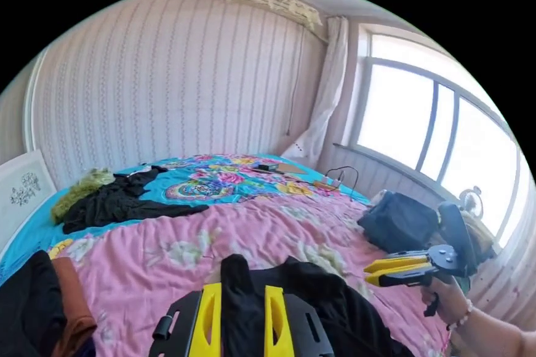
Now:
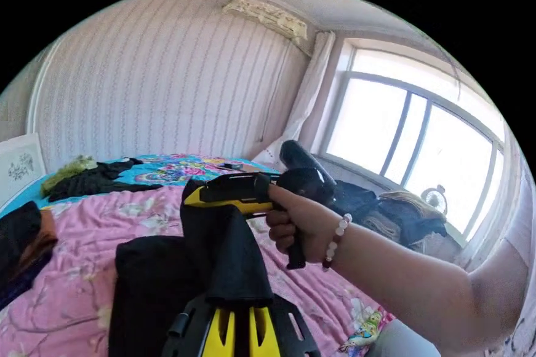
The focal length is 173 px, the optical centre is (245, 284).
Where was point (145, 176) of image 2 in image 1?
[178, 190]
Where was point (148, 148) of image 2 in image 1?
[168, 151]
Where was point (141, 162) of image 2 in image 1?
[165, 169]
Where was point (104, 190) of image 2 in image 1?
[133, 216]
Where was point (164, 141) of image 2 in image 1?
[185, 141]
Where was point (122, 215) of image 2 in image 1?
[175, 266]
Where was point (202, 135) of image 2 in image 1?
[225, 132]
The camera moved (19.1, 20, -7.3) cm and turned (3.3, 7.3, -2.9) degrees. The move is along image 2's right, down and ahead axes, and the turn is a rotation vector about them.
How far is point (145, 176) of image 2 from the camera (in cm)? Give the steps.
Same point in image 1: (178, 190)
Lens distortion: too large to triangulate
Estimated depth ≈ 85.5 cm
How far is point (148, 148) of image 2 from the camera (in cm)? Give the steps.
Same point in image 1: (168, 151)
Lens distortion: too large to triangulate
Estimated depth ≈ 138.6 cm
